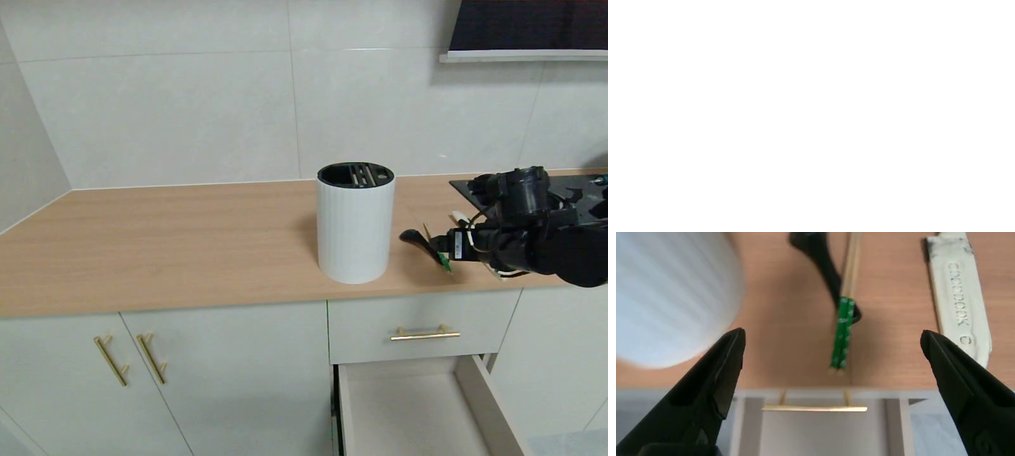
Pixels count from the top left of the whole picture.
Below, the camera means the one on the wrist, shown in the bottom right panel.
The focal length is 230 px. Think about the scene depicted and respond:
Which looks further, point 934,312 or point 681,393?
point 934,312

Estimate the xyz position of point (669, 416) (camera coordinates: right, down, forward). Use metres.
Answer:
(-0.046, 0.023, 0.073)

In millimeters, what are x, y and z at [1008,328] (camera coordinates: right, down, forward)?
(175, -14, 209)

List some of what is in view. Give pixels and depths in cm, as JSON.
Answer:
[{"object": "white knife", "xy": [959, 286], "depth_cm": 21.6}, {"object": "black spoon", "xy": [820, 257], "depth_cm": 24.3}]

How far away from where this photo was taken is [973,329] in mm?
202

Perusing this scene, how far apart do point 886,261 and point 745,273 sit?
0.15m

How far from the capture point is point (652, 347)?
0.600 feet

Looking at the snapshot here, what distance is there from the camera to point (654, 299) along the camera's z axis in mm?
159

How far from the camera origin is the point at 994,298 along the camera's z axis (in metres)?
0.22

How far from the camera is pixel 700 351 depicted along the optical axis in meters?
0.22

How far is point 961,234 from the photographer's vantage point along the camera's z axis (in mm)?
238

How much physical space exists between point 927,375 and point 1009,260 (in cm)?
15.5

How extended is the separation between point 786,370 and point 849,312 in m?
0.08

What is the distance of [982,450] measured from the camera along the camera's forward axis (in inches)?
3.15

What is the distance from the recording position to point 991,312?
215 millimetres

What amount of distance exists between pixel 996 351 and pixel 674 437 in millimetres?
242

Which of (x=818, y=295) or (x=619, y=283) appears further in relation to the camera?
(x=818, y=295)

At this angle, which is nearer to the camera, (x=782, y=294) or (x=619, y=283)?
(x=619, y=283)
